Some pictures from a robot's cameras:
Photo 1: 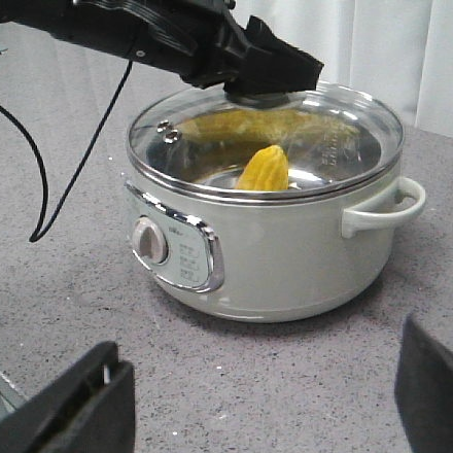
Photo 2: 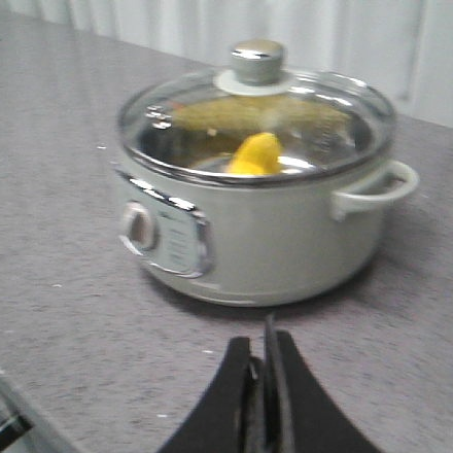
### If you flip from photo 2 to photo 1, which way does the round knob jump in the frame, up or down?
down

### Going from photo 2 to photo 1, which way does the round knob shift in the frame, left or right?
left

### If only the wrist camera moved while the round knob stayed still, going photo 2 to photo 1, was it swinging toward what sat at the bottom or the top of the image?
the top

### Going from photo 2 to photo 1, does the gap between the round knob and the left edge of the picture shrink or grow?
shrink

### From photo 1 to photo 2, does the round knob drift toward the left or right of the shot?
right

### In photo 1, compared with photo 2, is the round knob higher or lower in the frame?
lower

